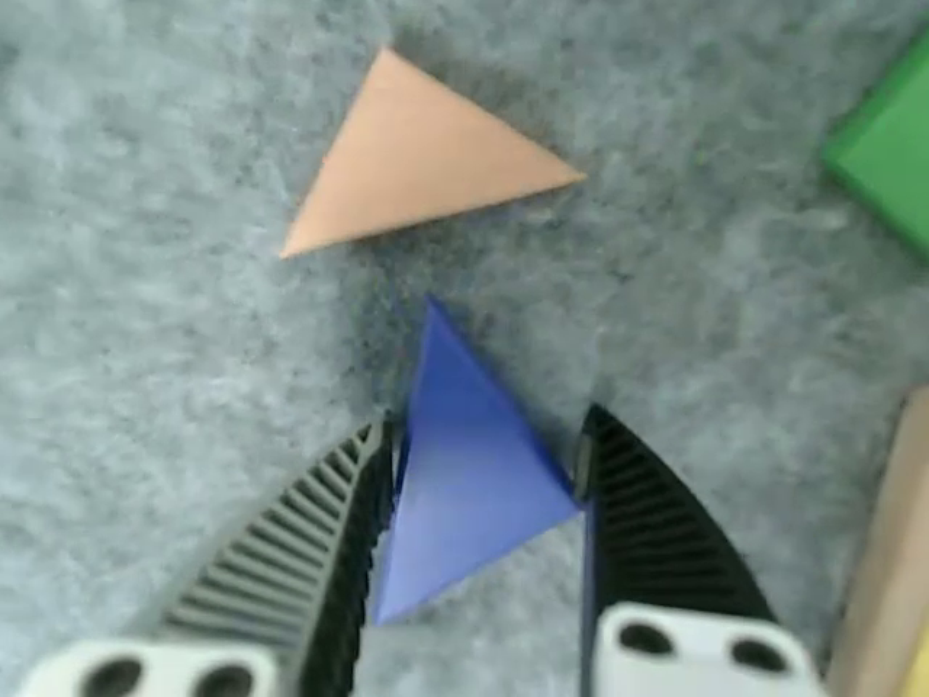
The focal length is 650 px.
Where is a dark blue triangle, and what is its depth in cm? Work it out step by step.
Location: (465, 481)
Edges: (400, 461), (572, 493)
Size in the image = √((572 − 400)² + (493 − 461)²) = 175 px
True size ≈ 3.1 cm
Distance from the camera = focal length × true size ÷ size in the image = 650 × 3.1 ÷ 175 = 11.5 cm
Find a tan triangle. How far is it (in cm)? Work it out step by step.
Location: (423, 161)
Edges: (390, 48), (433, 218)
Size in the image = √((433 − 390)² + (218 − 48)²) = 175 px
True size ≈ 2.5 cm
Distance from the camera = focal length × true size ÷ size in the image = 650 × 2.5 ÷ 175 = 9.3 cm
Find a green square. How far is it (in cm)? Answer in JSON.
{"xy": [889, 145], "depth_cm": 9.9}
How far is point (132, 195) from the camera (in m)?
0.108
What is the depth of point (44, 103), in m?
0.103
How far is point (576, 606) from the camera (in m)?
0.138
